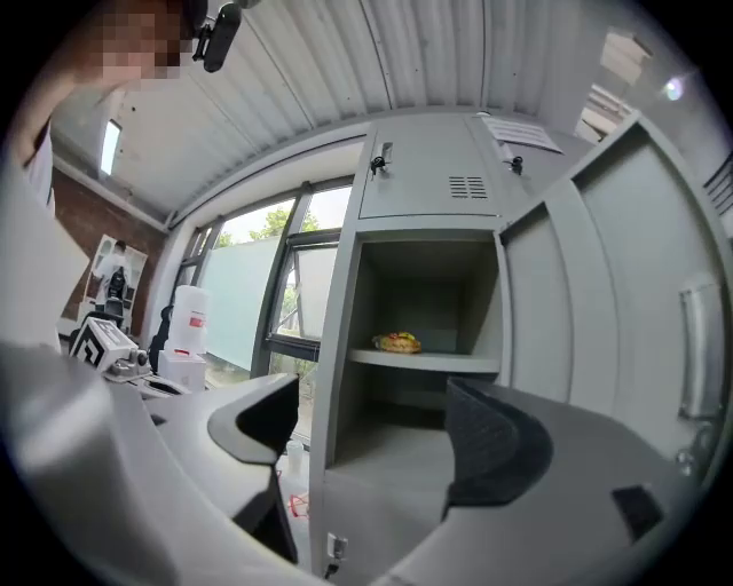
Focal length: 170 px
Q1. Which one's nearer, the packet at (396, 341) or pixel (388, 416)?
A1. Between the packet at (396, 341) and pixel (388, 416), the one that comes first in depth is the packet at (396, 341).

Q2. Compare the depth of pixel (369, 446) and pixel (411, 425). Which is farther?
A2. Looking at pixel (369, 446) and pixel (411, 425), the one further back is pixel (411, 425).

Q3. Estimate the true distance between pixel (388, 416) and the packet at (396, 341).
A3. The distance from pixel (388, 416) to the packet at (396, 341) is 30 cm.

Q4. Depth to pixel (345, 151), please.
A4. Pixel (345, 151) lies at roughly 117 cm from the camera.

Q5. How far do you reckon pixel (369, 446) is from pixel (345, 262)?
A5. The distance from pixel (369, 446) to pixel (345, 262) is 38 cm.

Q6. is pixel (296, 381) more distant from the lens than pixel (345, 262)
A6. No

Q7. What's the length of the vector from pixel (281, 323) to pixel (296, 381)?
A7. Straight-line distance, pixel (281, 323) to pixel (296, 381): 136 cm.

Q8. What is the distance between the camera and pixel (281, 323)?
A8. In this image, the depth of pixel (281, 323) is roughly 125 cm.

